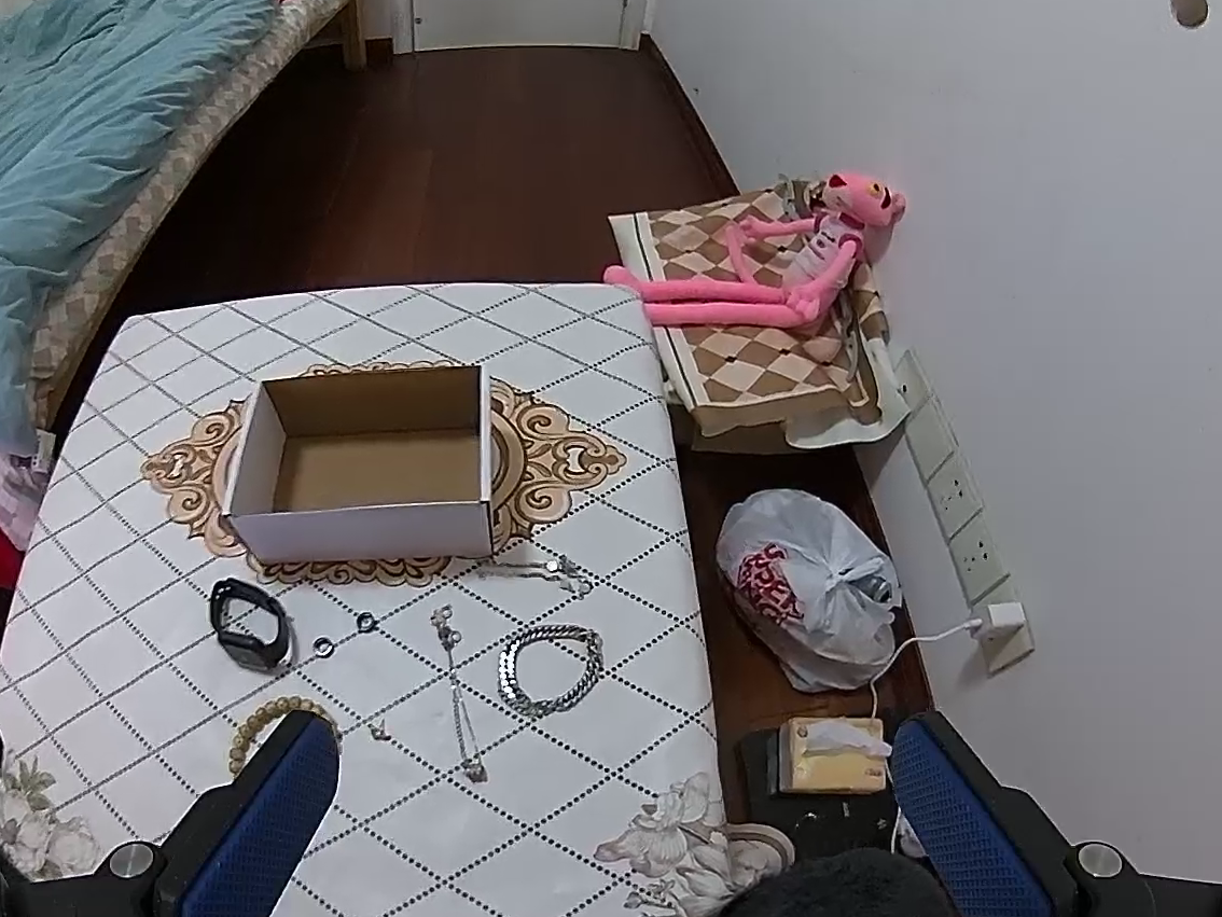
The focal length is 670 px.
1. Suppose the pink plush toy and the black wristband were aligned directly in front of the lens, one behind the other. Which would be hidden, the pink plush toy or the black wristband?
the pink plush toy
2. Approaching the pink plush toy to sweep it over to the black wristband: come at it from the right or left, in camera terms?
right
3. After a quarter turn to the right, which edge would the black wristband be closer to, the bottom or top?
top
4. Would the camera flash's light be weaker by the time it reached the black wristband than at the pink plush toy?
no
